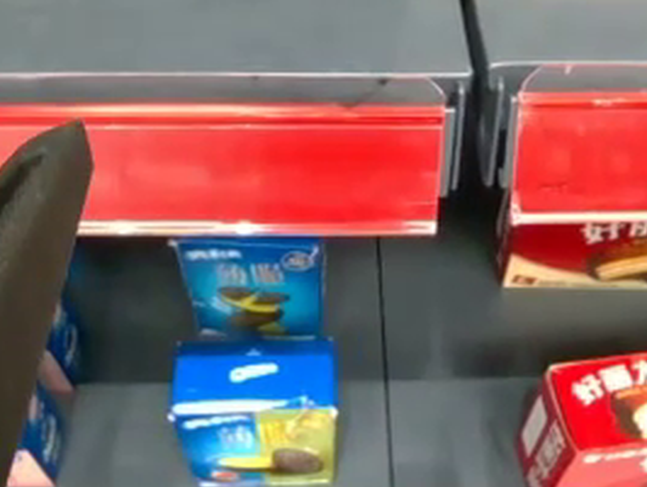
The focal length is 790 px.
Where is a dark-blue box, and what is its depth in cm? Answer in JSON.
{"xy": [254, 393], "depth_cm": 49.5}
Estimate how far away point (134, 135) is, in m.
0.247
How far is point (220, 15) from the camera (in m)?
0.268
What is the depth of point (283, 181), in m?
0.259
